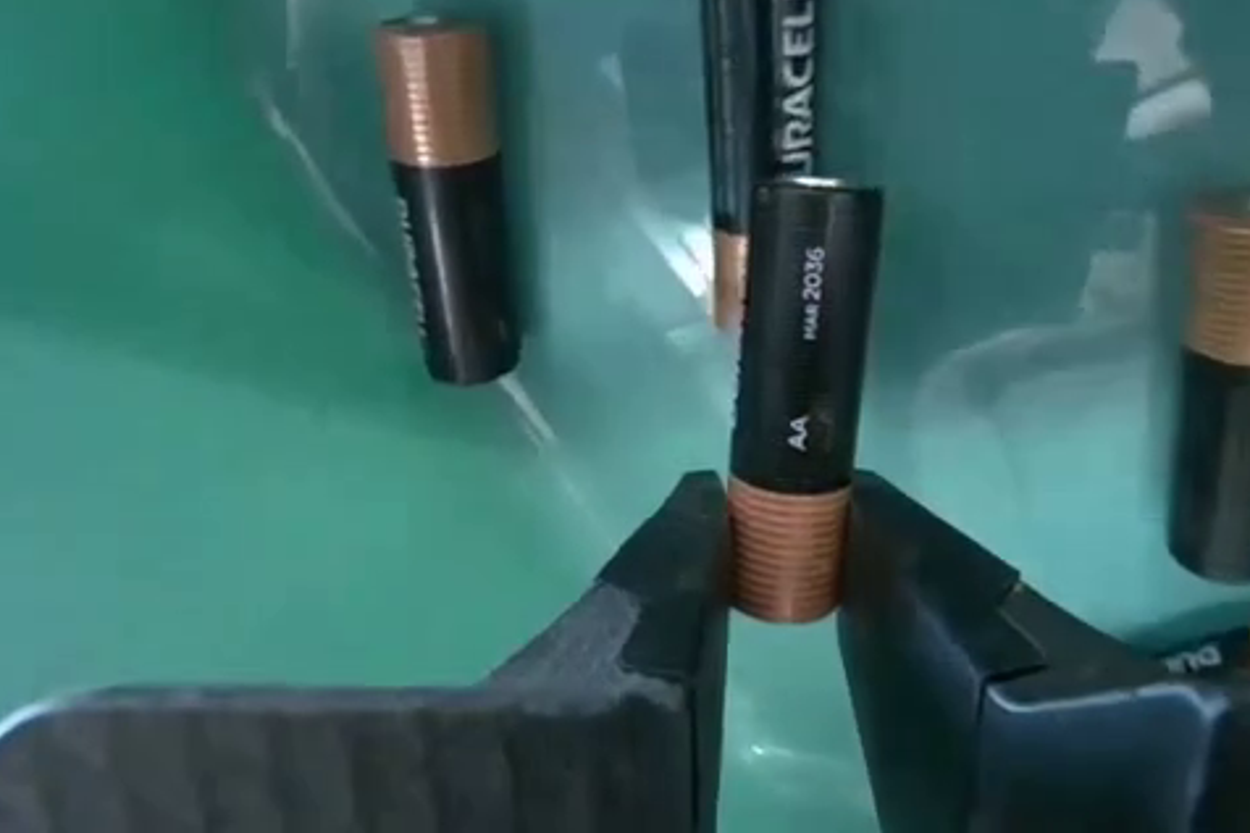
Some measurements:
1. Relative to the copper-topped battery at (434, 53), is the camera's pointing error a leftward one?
no
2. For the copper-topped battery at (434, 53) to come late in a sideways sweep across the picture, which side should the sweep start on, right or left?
right
